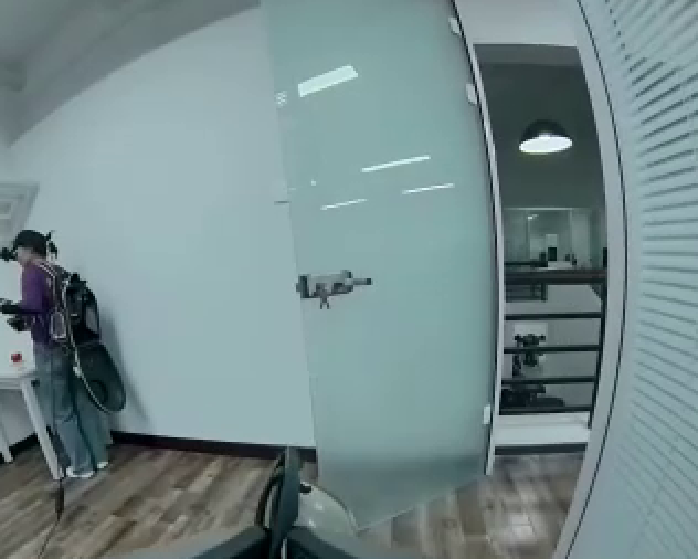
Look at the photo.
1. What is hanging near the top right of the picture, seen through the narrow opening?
A dark dome-shaped lamp
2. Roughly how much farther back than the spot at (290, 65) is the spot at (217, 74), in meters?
0.65
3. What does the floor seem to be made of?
Wood or wood-look planks
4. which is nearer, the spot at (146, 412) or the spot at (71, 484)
spot at (71, 484)
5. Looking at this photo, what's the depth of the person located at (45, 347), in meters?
1.39
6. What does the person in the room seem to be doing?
They are standing at a white table with head-worn gear and a backpack, apparently handling something in front of them.
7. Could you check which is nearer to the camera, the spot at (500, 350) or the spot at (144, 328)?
spot at (500, 350)
